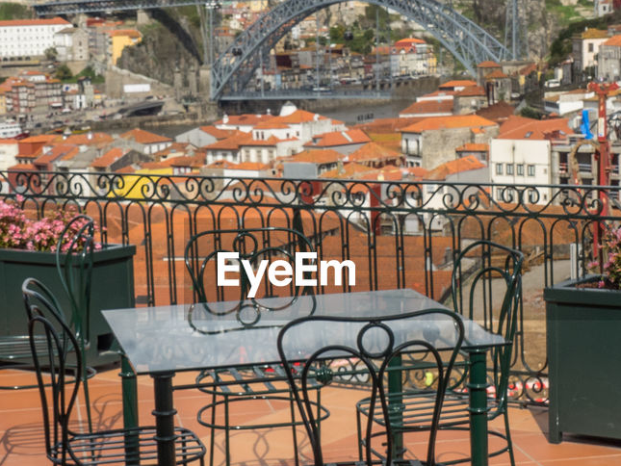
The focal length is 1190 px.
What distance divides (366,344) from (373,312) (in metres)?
0.21

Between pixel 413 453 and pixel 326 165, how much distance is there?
4182cm

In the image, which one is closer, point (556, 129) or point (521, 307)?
point (521, 307)

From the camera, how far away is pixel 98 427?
4163 millimetres

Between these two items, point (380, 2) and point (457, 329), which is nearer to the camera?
point (457, 329)

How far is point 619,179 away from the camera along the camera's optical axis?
44809 mm

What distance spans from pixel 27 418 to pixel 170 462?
2.12m

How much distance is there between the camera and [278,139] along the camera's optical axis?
190 ft

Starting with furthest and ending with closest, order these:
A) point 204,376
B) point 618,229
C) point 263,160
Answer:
point 263,160 → point 618,229 → point 204,376

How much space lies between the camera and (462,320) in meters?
2.55

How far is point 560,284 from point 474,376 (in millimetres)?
1391

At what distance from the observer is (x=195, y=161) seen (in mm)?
49274

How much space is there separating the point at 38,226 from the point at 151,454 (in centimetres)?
256

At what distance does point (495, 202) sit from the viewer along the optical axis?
472cm

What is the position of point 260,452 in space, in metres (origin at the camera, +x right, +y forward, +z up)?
(-0.16, 3.86, -0.71)

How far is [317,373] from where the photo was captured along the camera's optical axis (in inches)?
101

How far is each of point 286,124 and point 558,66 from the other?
25.5m

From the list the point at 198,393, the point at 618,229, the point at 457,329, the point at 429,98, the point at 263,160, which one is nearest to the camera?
the point at 457,329

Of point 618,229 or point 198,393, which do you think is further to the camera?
point 198,393

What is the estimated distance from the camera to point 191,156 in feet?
169

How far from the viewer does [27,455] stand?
12.9 feet

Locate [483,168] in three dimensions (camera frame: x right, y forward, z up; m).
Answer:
(6.57, 44.98, 2.43)

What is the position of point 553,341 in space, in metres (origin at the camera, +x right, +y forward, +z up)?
(0.79, 3.82, -0.35)
